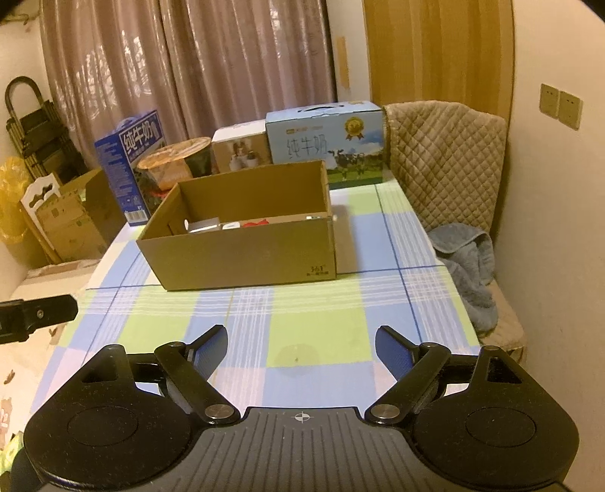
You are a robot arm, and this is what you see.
1. what is distance between the spot at pixel (x=400, y=248) and the blue towel located at (x=469, y=265)
Around 39 cm
2. If I'm looking through this camera, how far away is the spot at pixel (x=87, y=215)?
Around 102 cm
3. At which pixel can you see the quilted chair, and how far away, in centimetres?
(x=446, y=159), 72 cm
